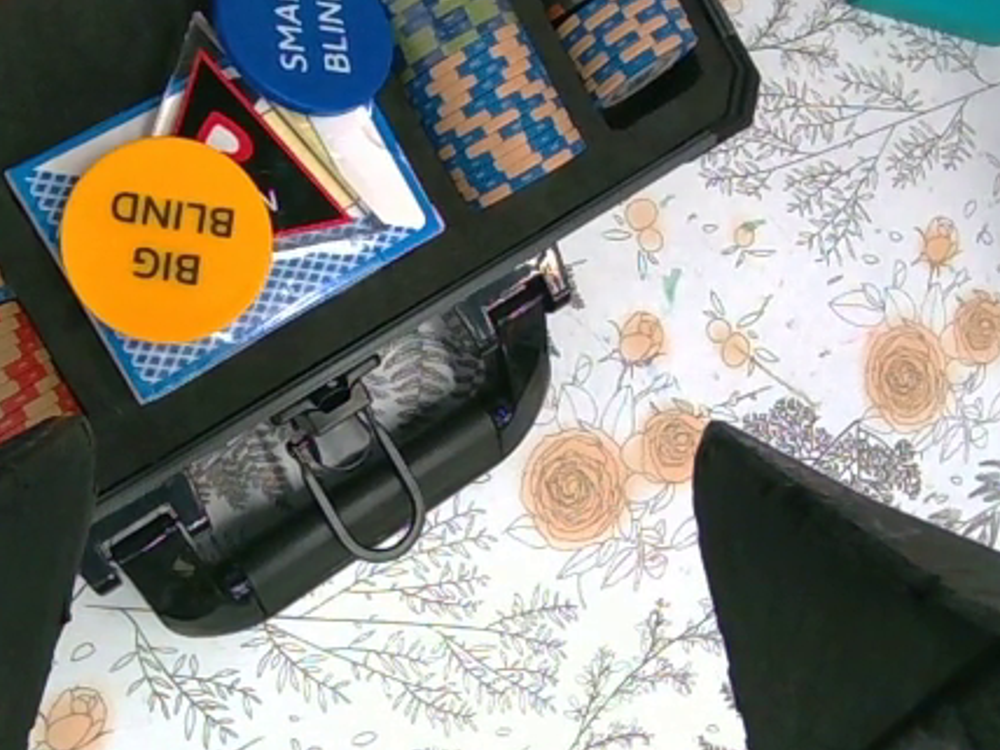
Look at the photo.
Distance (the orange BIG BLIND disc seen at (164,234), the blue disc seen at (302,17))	2.6 inches
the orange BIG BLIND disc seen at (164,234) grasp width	1.9 inches
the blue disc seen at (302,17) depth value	9.9 inches
